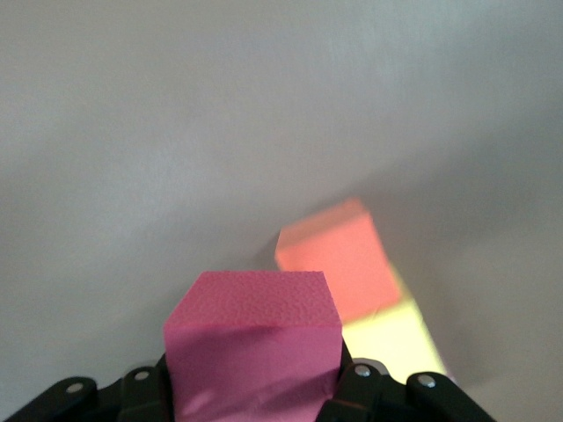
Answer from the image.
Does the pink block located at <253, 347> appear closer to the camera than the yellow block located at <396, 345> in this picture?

Yes.

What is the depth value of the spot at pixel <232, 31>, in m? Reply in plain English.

Roughly 0.240 m from the viewpoint.

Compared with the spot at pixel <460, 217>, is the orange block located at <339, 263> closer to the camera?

Yes.

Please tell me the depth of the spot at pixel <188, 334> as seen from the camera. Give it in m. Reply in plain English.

About 0.112 m.

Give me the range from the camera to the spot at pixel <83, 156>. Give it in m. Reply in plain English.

Looks like 0.270 m.

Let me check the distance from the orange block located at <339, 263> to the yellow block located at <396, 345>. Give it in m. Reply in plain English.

Close to 0.065 m.

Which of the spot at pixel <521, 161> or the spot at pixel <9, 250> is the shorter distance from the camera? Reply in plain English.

The spot at pixel <521, 161> is closer to the camera.

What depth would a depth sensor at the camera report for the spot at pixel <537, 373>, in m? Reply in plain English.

The spot at pixel <537, 373> sits about 0.280 m away.

